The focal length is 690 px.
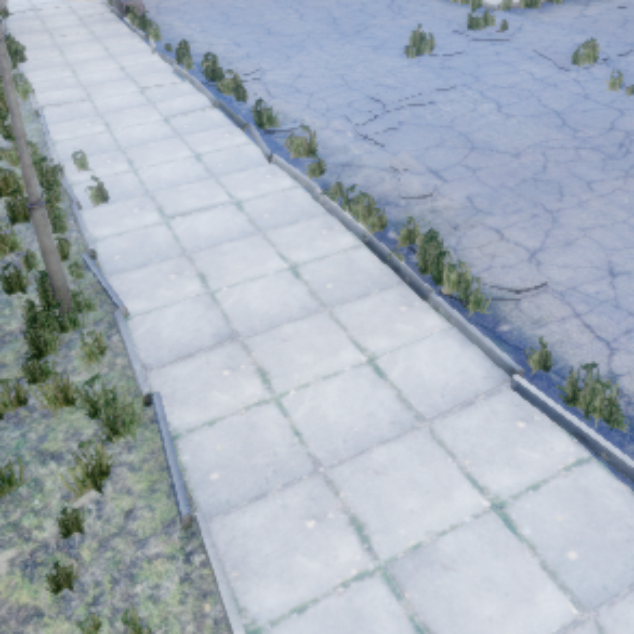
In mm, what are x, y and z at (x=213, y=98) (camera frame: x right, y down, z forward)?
(-1961, -4240, 13195)

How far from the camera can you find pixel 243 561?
5.22 metres

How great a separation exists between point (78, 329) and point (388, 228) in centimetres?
390

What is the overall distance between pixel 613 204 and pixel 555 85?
196 inches

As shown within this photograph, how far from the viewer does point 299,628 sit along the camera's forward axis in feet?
15.7

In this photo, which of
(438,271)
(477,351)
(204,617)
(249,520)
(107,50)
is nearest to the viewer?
(204,617)

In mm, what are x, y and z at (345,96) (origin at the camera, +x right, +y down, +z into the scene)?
(577, -4335, 13181)

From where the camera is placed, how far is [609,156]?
10.1 m

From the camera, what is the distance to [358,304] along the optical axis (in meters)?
7.62

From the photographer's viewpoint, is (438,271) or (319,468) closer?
(319,468)

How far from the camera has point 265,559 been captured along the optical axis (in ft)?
17.1

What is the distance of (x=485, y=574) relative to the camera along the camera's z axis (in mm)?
4903

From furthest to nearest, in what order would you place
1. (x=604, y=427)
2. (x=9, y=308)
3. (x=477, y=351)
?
(x=9, y=308), (x=477, y=351), (x=604, y=427)

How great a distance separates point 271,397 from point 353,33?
1315 centimetres

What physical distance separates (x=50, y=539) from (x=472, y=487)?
3.24m

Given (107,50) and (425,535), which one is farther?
(107,50)

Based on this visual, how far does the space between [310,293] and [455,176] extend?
349 centimetres

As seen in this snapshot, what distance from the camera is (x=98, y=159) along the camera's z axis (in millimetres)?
11525

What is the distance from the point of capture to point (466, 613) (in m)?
4.69

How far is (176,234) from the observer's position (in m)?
9.23

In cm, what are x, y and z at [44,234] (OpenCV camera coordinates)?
(-281, -89, 740)

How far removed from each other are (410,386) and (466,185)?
432 cm

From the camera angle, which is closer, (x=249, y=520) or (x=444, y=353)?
(x=249, y=520)
